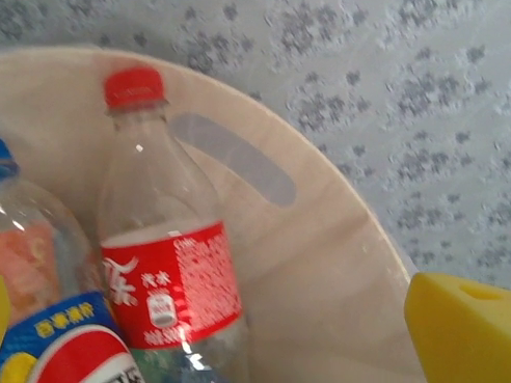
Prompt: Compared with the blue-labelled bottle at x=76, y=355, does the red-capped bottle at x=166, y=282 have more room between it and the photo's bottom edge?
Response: yes

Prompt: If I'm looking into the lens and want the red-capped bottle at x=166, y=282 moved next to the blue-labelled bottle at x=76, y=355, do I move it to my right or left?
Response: right

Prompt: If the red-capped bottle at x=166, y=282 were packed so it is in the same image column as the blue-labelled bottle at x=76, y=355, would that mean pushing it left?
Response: yes

